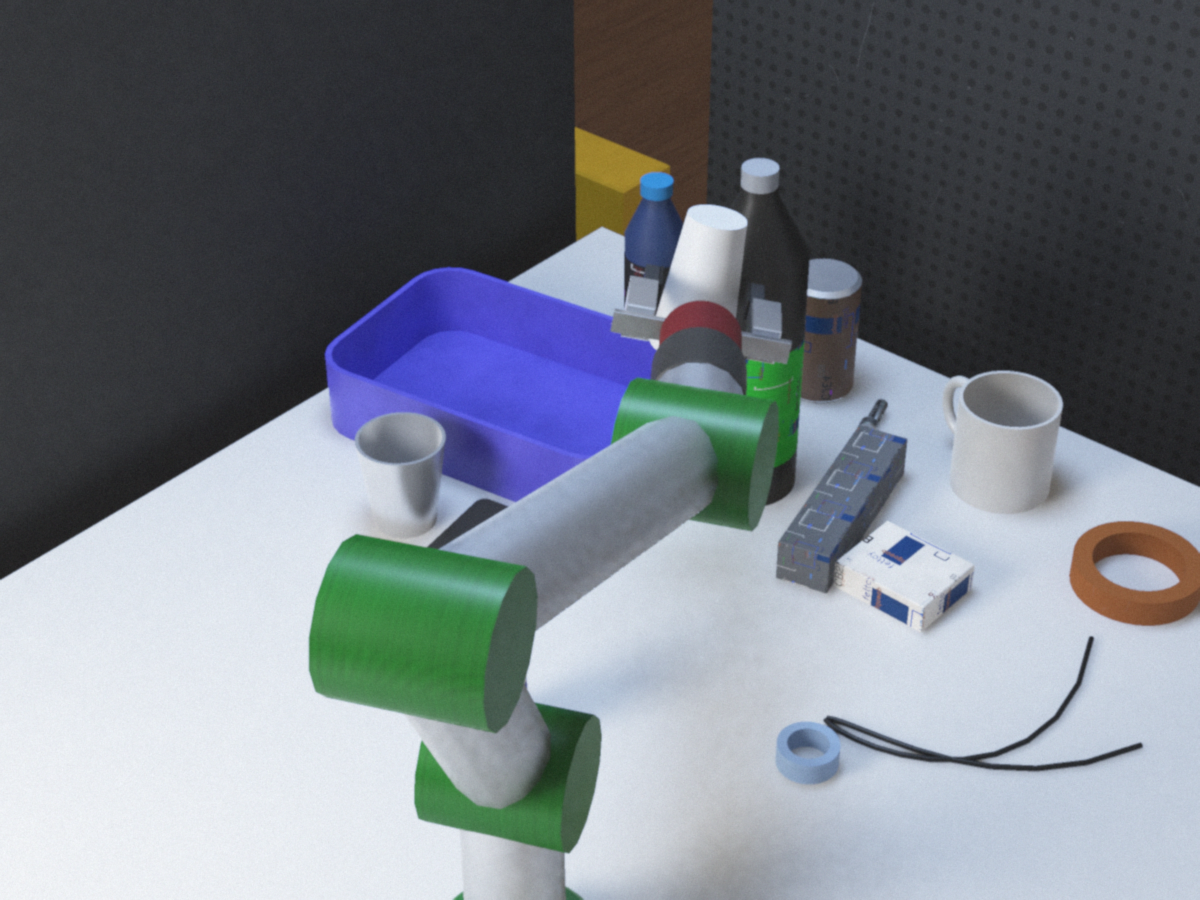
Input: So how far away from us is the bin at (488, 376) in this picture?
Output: 6.5 ft
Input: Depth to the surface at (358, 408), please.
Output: 6.2 ft
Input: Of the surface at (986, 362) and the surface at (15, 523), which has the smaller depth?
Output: the surface at (15, 523)
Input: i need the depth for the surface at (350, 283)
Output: 6.6 ft
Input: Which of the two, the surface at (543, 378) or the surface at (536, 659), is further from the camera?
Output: the surface at (543, 378)
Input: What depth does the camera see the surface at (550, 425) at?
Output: 6.3 ft
